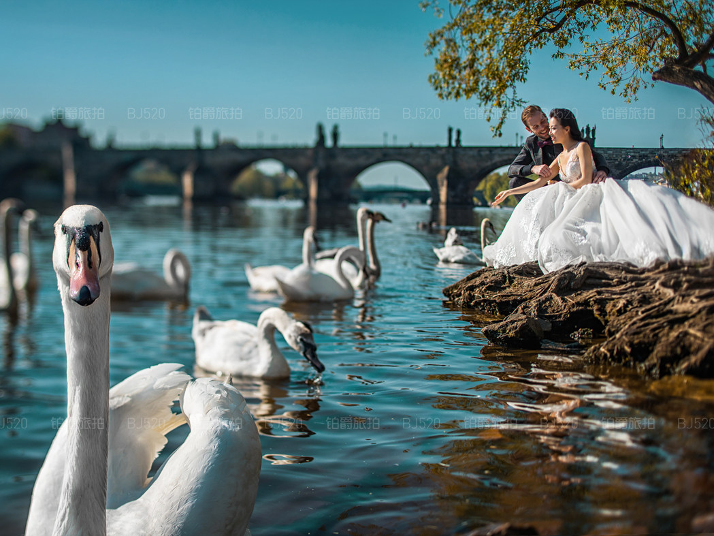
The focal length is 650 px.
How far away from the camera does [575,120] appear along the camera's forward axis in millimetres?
2870

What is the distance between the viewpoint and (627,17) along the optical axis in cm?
263

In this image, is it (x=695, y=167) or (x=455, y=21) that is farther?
(x=455, y=21)

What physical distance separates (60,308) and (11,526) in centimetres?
878

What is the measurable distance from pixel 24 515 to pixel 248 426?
179 centimetres

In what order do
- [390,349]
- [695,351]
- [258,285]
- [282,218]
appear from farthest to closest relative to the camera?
[282,218], [258,285], [390,349], [695,351]

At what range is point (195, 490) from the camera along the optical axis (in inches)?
121

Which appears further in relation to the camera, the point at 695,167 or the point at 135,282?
the point at 135,282

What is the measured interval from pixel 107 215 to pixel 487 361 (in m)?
41.5

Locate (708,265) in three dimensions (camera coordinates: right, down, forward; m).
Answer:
(1.15, -0.01, 2.14)

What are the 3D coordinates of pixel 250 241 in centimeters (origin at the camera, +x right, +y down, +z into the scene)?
(-391, -97, 2385)

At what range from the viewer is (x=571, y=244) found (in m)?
2.91

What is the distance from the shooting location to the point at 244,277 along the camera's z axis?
51.0 feet

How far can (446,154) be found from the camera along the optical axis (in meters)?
3.71

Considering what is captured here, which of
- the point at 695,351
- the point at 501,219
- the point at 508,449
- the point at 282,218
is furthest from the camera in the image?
the point at 282,218

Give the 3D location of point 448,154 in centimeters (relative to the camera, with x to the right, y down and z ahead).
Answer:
(52, -64, 370)

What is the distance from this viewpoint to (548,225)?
2.97 metres

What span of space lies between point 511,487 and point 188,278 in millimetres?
12156

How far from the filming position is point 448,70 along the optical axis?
10.9 feet

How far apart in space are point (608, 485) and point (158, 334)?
886cm

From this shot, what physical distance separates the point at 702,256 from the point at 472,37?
1.59m

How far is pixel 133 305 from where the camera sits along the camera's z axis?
1317 centimetres
